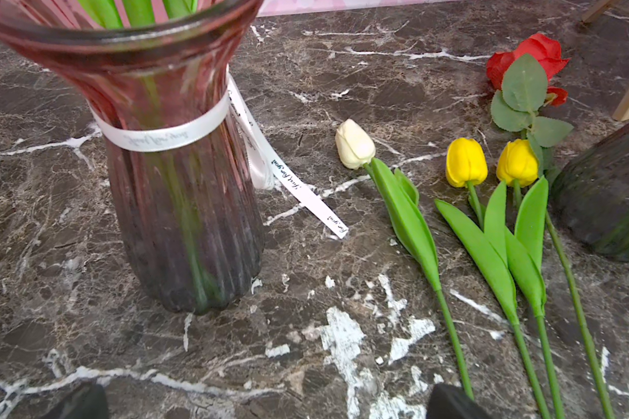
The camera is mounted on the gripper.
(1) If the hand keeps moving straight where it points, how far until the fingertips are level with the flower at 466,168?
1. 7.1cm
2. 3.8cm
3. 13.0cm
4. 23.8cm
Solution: 4. 23.8cm
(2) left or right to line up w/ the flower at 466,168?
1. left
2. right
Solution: 2. right
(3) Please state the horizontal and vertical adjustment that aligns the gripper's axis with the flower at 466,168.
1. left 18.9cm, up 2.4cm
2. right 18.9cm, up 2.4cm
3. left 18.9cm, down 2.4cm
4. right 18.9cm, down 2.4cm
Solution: 4. right 18.9cm, down 2.4cm
